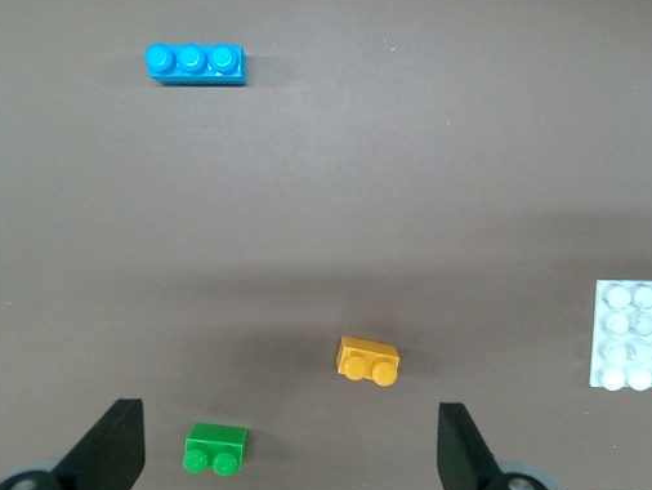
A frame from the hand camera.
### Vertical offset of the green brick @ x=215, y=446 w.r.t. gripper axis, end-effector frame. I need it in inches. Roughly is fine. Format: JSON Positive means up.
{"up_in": -8}

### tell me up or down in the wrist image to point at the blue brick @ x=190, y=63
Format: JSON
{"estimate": "up"}

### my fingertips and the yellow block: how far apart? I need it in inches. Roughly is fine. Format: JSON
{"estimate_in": 15}

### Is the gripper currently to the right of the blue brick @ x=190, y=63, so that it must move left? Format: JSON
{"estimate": true}

